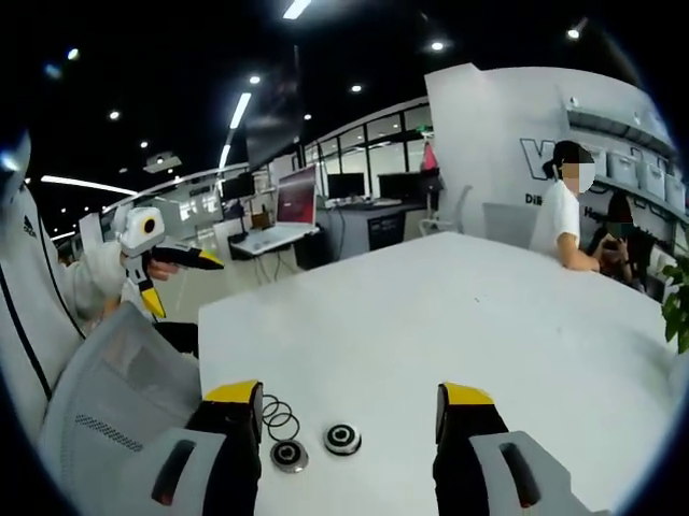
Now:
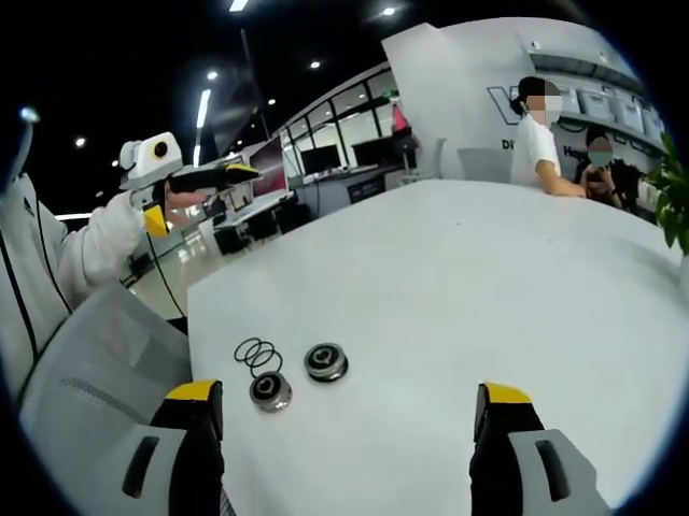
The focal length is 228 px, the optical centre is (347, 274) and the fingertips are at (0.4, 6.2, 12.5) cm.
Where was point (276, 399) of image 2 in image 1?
[295, 465]
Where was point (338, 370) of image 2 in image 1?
[353, 447]
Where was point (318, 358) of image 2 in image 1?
[336, 436]
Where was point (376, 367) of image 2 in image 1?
[385, 444]
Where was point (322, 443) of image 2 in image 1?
[334, 506]
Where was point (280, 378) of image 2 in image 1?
[299, 447]
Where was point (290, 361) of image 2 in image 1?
[307, 429]
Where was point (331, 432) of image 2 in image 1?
[342, 498]
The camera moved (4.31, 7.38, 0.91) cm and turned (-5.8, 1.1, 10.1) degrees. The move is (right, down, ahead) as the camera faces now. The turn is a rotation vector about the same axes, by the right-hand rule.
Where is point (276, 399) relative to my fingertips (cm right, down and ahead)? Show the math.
Same point in image 1: (295, 465)
Lens distortion: too large to triangulate
Estimated depth ≈ 18.0 cm
Right of the camera ≈ -6.5 cm
Down from the camera ≈ 11.5 cm
From the fingertips = (right, down, depth) - fingertips = (-6.5, 11.5, 18.0) - (0.4, 6.2, 12.5) = (-6.9, 5.3, 5.5) cm
Would the fingertips close on that exact spot? no
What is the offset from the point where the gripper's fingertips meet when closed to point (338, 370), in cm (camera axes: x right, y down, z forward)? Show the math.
Same point in image 1: (353, 447)
Lens distortion: too large to triangulate
Estimated depth ≈ 20.5 cm
Right of the camera ≈ -0.8 cm
Down from the camera ≈ 9.2 cm
From the fingertips = (right, down, depth) - fingertips = (-0.8, 9.2, 20.5) - (0.4, 6.2, 12.5) = (-1.2, 3.0, 8.0) cm
Would the fingertips close on that exact spot? no
